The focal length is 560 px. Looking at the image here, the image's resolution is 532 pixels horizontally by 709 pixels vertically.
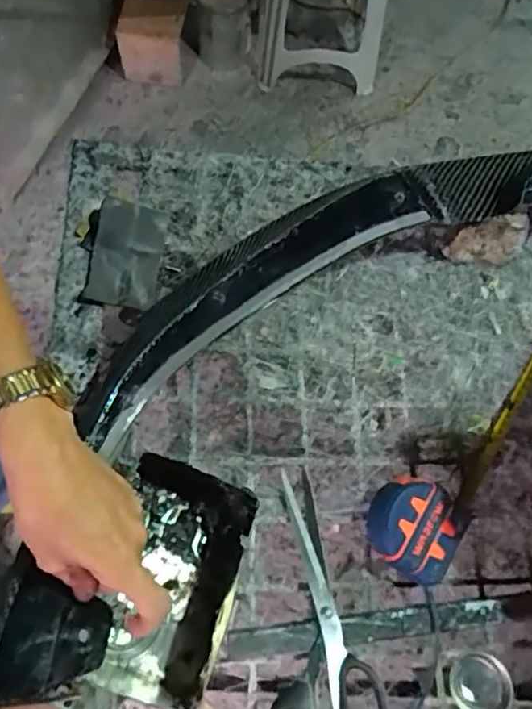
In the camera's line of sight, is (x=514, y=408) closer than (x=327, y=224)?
No

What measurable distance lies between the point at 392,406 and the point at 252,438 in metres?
0.153

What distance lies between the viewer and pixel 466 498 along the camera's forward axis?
55.9cm

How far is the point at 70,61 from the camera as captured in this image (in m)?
1.691

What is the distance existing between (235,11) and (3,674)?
1552mm

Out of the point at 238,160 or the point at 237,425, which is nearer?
the point at 237,425

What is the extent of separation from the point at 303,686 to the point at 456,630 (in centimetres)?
14.5

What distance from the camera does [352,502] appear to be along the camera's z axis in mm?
564

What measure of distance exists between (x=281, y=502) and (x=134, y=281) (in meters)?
0.262

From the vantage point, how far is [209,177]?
63.8 cm

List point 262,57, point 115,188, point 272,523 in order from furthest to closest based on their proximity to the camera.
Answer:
point 262,57
point 115,188
point 272,523

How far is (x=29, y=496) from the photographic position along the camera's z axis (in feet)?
1.130

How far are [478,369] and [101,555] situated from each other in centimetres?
44.1

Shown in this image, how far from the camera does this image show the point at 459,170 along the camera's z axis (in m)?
0.615

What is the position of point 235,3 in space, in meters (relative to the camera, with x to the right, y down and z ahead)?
(-0.082, -0.966, 1.460)

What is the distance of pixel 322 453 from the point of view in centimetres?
57.3

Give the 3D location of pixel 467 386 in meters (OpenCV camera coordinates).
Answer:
(0.216, 0.033, 0.619)

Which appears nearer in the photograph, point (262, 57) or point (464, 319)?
point (464, 319)

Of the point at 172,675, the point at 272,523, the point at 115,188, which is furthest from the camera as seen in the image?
the point at 115,188

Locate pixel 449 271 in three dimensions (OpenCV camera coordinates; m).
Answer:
(0.211, -0.097, 0.649)

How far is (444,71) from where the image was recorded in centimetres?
191.3

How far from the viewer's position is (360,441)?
23.09 inches

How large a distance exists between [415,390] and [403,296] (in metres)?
0.105
